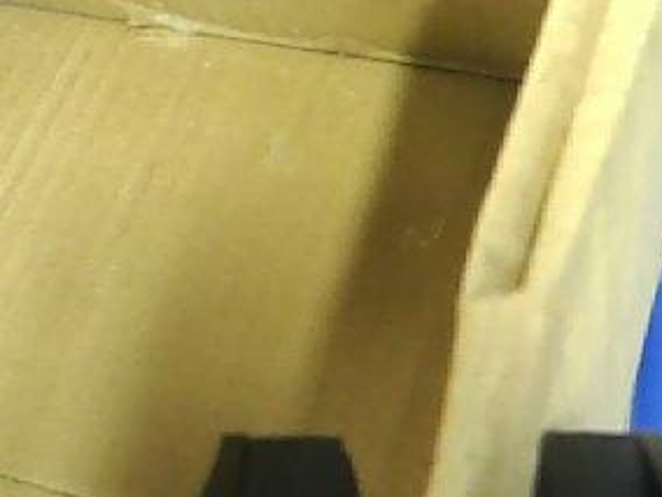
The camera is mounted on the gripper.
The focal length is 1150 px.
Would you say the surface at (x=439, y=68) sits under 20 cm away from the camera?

Nope

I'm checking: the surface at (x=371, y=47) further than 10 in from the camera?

Yep

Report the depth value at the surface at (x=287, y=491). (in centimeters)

Maybe 10.1 cm.

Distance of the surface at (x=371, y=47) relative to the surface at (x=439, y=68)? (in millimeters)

They're about 22 mm apart.

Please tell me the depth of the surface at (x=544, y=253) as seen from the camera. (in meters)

The camera is 0.105 m from the surface at (x=544, y=253).

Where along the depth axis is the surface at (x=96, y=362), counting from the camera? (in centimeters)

About 32.6 cm.

